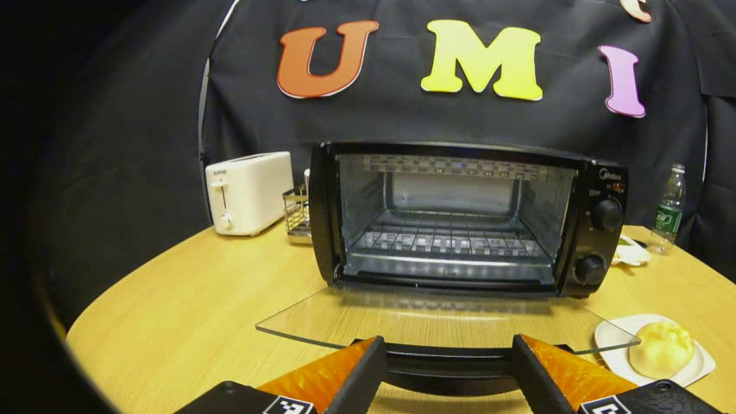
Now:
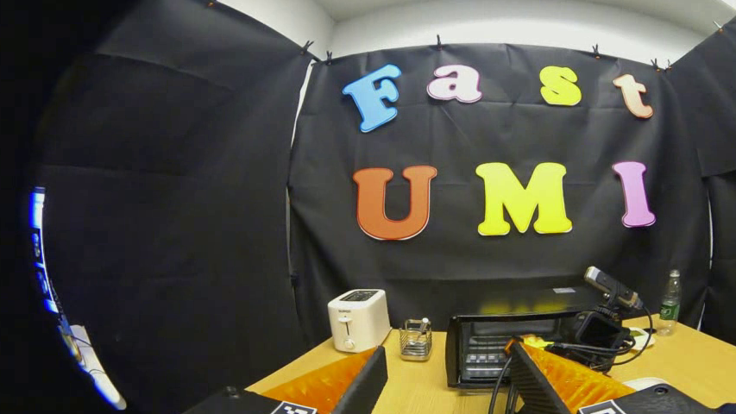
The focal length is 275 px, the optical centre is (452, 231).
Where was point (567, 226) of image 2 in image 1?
[536, 94]
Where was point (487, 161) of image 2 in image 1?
[443, 18]
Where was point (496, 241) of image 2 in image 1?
[443, 100]
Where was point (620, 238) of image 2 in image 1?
[602, 123]
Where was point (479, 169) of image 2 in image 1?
[431, 24]
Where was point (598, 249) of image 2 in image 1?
[573, 128]
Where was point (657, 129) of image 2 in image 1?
[654, 35]
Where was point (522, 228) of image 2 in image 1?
[478, 87]
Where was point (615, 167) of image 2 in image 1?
[602, 49]
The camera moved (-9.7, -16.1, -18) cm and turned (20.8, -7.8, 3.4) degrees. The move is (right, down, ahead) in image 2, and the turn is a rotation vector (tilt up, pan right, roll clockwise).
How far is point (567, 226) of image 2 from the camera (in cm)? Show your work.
In image 1: (536, 94)
Lens distortion: too large to triangulate
Depth by eye ~ 88.4 cm
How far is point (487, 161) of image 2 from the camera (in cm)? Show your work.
In image 1: (443, 18)
Lens distortion: too large to triangulate
Depth by eye ~ 94.2 cm
